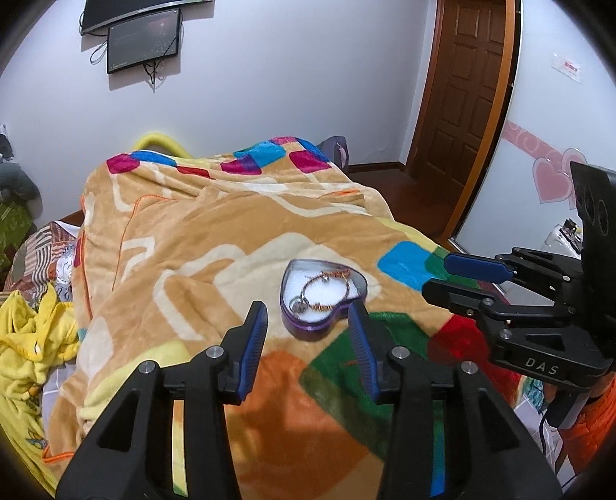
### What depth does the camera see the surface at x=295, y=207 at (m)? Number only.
0.406

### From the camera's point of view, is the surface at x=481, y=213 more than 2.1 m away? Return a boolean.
False

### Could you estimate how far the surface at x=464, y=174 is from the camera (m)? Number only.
1.523

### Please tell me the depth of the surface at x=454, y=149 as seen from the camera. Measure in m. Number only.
1.534

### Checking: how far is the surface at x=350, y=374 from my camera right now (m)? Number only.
0.208

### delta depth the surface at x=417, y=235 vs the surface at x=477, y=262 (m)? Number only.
0.264

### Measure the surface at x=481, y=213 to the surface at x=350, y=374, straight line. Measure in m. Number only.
1.211

